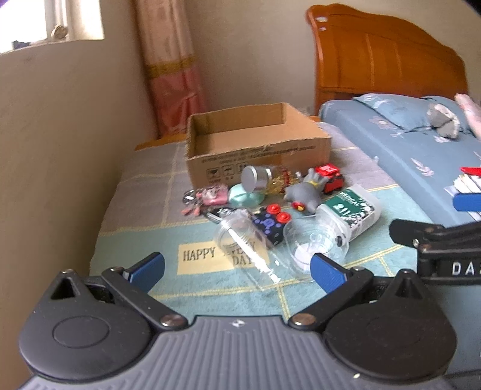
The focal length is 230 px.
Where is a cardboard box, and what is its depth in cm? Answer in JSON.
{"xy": [228, 140], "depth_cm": 51.8}
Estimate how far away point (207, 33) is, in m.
0.996
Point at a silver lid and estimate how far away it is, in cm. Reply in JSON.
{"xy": [254, 178], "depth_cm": 30.6}
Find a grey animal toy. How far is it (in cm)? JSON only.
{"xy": [304, 194], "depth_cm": 30.9}
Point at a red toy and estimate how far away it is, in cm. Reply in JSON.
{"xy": [329, 169], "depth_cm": 36.8}
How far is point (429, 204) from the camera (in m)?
0.502
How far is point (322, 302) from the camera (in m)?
0.068
